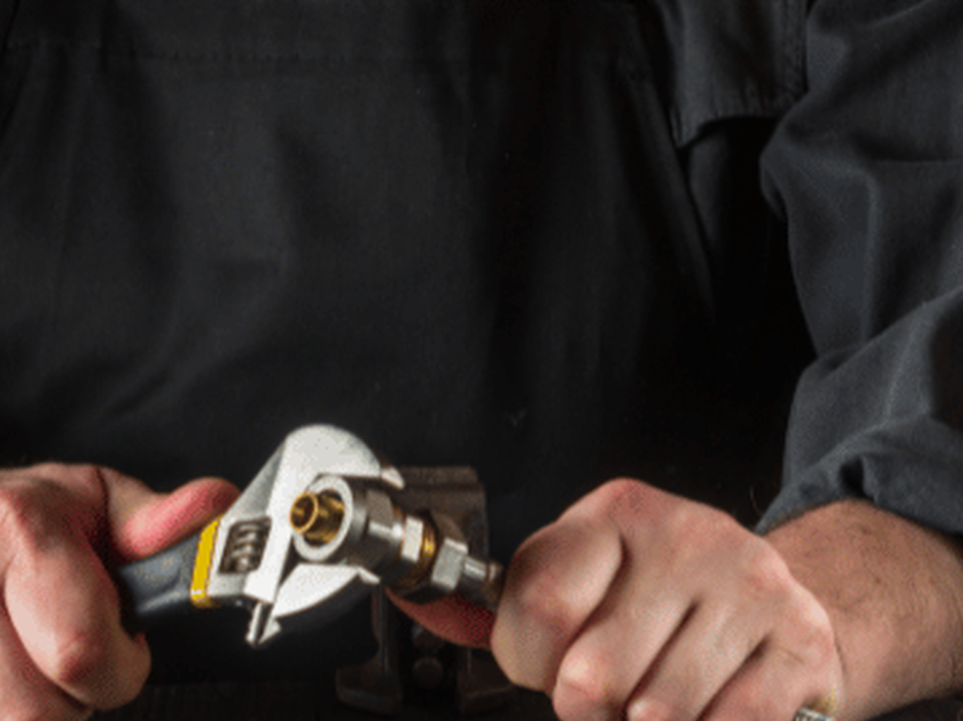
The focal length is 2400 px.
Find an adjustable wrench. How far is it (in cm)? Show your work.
Pixel: (310, 544)
Endpoints: (117, 574), (455, 525)
Span in pixels = sqrt((455 - 117)^2 + (574 - 525)^2) = 342 px
True span ≈ 10.3 cm
Depth = focal length * true span / span in pixels = 2400 * 10.3 / 342 = 72.3 cm
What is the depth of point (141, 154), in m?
1.07
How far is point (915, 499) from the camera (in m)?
0.91
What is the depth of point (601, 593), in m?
0.78
